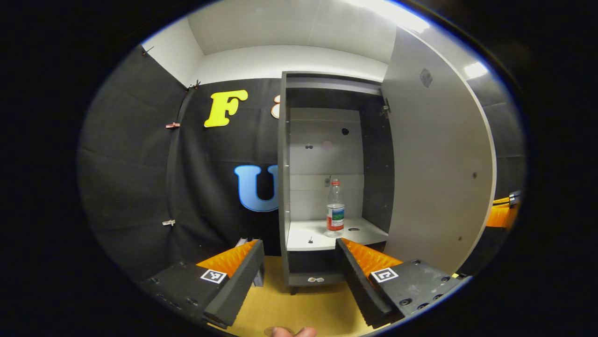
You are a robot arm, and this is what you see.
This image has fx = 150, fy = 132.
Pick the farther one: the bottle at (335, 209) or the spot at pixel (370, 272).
The bottle at (335, 209) is deeper.
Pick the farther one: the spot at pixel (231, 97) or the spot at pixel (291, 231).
The spot at pixel (231, 97) is deeper.
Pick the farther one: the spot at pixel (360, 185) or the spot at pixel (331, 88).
The spot at pixel (360, 185) is deeper.
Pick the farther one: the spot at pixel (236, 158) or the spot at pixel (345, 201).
The spot at pixel (236, 158) is deeper.
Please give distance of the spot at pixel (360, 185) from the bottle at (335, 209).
My estimate is 10.4 inches.
